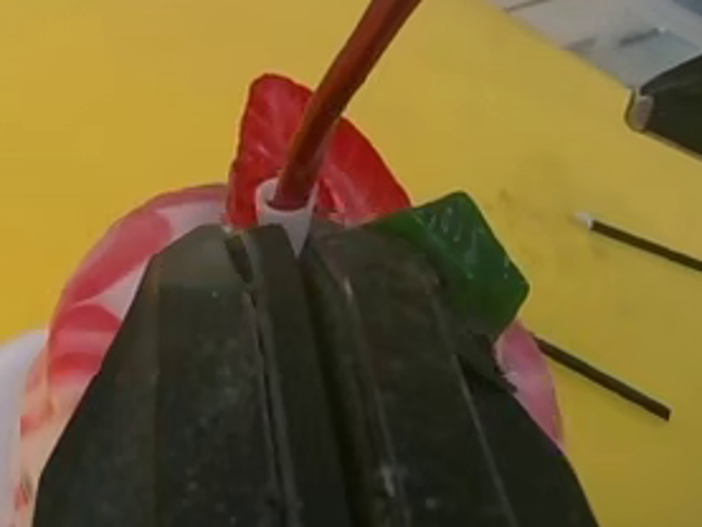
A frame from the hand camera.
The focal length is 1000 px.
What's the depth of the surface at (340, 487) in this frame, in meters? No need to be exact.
0.06 m or so.
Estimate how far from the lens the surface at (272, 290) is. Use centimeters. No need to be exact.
Depth: 8 cm.
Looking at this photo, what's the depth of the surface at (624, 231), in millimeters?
The depth is 369 mm.
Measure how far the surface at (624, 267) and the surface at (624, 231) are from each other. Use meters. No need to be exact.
My estimate is 0.02 m.
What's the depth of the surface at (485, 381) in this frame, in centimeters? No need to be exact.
Depth: 7 cm.
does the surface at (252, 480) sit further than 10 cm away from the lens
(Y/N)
N
